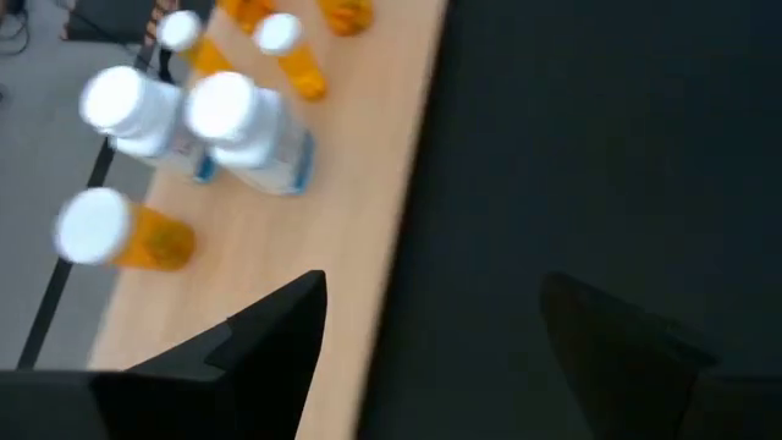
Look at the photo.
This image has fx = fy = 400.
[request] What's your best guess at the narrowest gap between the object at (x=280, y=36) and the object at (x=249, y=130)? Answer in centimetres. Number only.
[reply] 2.9
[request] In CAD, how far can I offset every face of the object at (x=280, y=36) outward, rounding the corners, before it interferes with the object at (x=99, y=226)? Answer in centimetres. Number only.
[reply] 11.8
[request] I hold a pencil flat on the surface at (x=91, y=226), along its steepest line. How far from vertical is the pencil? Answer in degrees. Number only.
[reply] 86
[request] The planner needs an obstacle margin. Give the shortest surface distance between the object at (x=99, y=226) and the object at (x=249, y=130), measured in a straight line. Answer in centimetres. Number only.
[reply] 5.5
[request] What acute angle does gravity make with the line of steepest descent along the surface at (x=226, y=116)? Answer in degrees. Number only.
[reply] 83
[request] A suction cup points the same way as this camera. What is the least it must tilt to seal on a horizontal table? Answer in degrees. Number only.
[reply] 18
